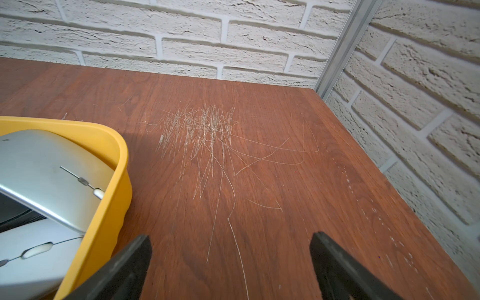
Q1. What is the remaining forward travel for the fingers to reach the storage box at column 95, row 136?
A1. 8.5 centimeters

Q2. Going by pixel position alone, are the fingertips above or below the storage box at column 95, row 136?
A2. Below

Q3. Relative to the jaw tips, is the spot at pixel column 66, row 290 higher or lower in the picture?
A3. Lower

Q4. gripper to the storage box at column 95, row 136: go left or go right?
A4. Left

